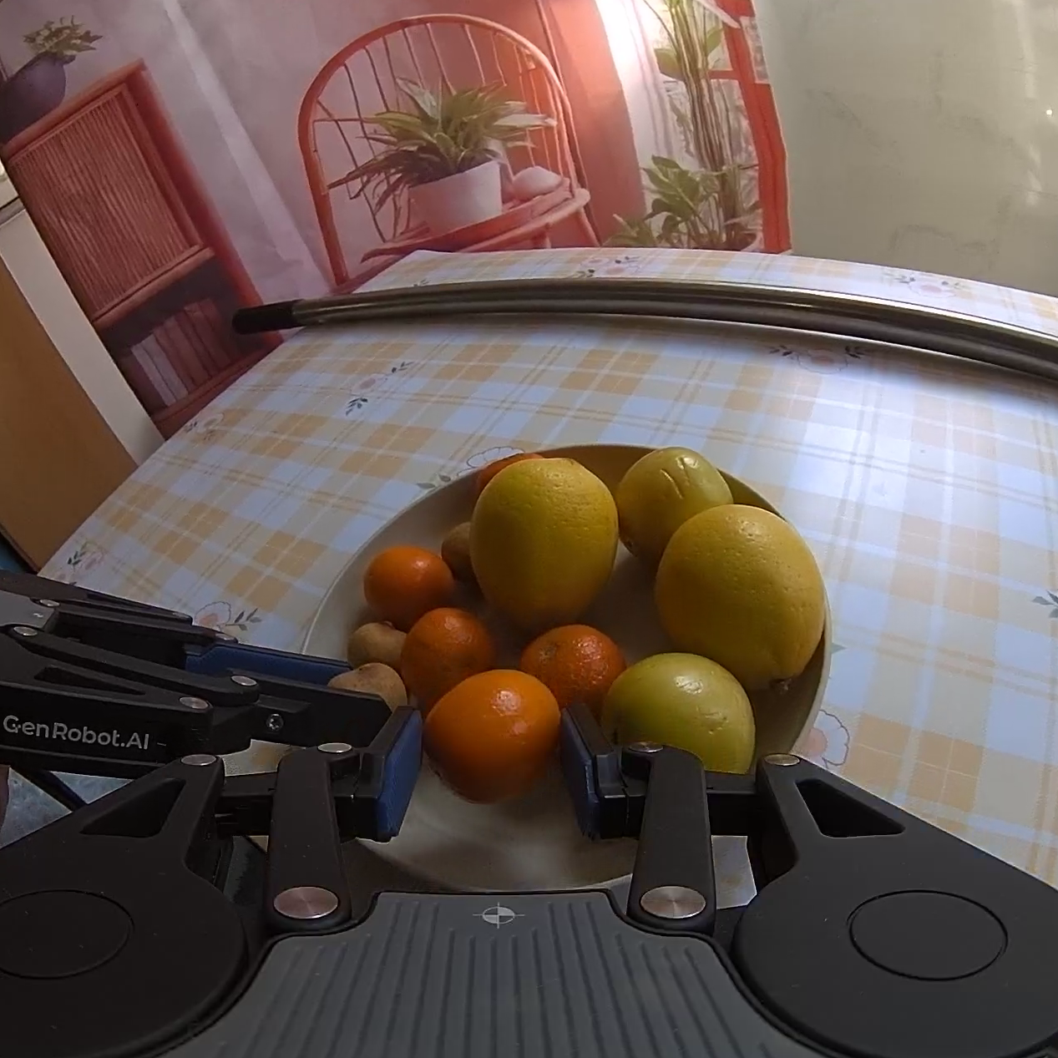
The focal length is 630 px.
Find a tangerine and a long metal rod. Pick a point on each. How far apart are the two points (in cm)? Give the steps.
Tangerine: at (493, 734), depth ~ 14.2 cm
Long metal rod: at (687, 304), depth ~ 37.3 cm
Offset in the image plane ~ 25.2 cm
Depth offset = 37.3 - 14.2 = 23.1 cm
Total distance = sqrt(offset in the image plane**2 + depth offset**2) = sqrt(25.2**2 + 23.1**2) = 34.2 cm
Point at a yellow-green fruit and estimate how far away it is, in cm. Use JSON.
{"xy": [679, 713], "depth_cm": 15.5}
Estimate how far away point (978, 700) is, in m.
0.166
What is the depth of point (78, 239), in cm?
55.4
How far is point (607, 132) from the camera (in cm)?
78.9
